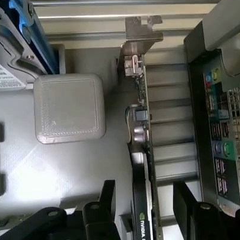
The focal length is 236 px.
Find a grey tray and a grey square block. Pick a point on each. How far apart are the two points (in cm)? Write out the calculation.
Grey tray: pixel (86, 162), depth: about 22.7 cm
Grey square block: pixel (68, 108), depth: about 9.3 cm
Gap across the image: about 6.0 cm
Depth gap = 22.7 - 9.3 = 13.4 cm
Straight-line distance = sqrt(gap across the image^2 + depth gap^2) = sqrt(6.0^2 + 13.4^2) = 14.7 cm
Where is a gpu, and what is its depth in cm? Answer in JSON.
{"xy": [142, 193], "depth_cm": 15.5}
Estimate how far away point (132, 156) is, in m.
0.160
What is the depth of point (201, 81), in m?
0.243
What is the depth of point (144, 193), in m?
0.154
